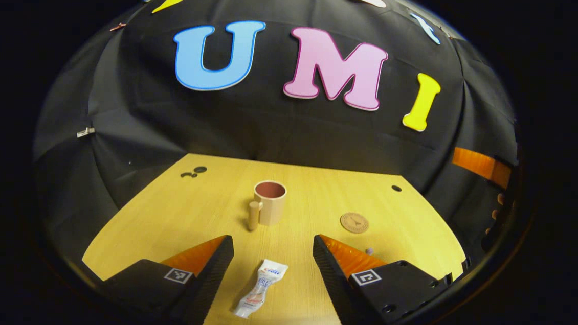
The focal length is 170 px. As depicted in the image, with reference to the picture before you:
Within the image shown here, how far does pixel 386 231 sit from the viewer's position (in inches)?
15.26

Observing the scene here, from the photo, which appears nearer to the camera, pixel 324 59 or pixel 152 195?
pixel 152 195

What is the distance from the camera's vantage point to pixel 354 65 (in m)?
0.425

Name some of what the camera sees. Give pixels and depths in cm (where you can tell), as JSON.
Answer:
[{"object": "wooden desktop", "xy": [163, 218], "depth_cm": 31.1}, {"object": "toothbrush", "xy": [253, 216], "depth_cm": 32.1}, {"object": "toothpaste", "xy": [261, 295]}, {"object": "round brown coaster", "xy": [354, 222], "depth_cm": 41.7}]

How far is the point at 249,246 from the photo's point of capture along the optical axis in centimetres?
30.9

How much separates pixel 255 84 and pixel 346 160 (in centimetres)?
48.1

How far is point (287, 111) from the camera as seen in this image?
1.740 ft

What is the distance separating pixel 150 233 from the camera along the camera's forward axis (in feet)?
0.828

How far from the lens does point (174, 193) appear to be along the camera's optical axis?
16.01 inches

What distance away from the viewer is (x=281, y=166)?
66.5cm

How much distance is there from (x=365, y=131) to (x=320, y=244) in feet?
1.871

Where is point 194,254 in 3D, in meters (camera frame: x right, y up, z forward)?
(-0.068, -0.077, 0.088)

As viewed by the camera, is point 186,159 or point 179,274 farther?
point 186,159

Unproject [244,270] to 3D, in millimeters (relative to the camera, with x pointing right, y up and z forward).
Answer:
(-83, -241, 249)

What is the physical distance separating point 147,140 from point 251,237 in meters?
0.629

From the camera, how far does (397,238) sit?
355 mm

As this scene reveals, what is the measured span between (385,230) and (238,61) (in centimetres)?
74.0

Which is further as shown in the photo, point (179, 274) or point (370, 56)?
point (370, 56)
